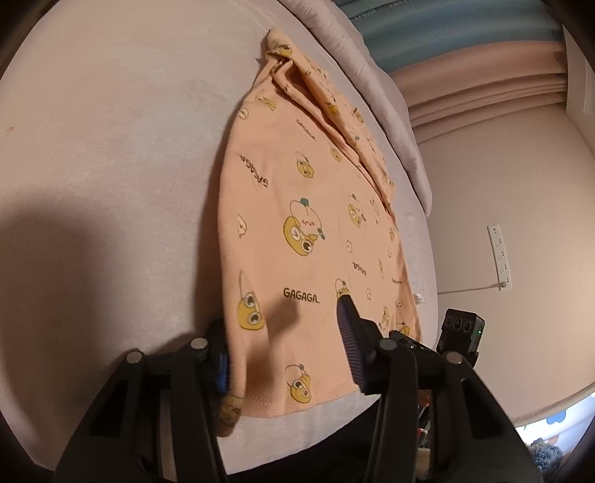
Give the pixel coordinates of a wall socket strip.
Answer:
[500,256]

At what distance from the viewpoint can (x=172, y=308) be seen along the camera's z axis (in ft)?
0.27

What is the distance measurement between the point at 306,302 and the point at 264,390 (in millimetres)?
65

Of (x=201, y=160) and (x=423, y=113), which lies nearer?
(x=201, y=160)

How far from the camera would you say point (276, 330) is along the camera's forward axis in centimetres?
11.9

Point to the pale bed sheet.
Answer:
(112, 149)

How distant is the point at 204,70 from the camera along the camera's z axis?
12.0 cm

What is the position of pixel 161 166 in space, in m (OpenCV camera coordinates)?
(-0.065, -0.037, 0.090)

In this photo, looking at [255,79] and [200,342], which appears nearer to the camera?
[200,342]

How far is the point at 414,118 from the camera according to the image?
1253mm

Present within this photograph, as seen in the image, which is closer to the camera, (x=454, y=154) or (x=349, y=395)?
(x=349, y=395)

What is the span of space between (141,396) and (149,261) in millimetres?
53

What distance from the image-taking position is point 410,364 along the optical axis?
0.06 meters

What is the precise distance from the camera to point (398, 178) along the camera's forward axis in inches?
23.97

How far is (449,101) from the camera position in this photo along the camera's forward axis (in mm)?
1049

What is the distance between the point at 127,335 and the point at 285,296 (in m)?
0.09

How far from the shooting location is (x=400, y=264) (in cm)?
35.9

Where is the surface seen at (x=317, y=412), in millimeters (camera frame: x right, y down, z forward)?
(15, 125, 133)

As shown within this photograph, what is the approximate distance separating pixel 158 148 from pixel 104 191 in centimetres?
3.6
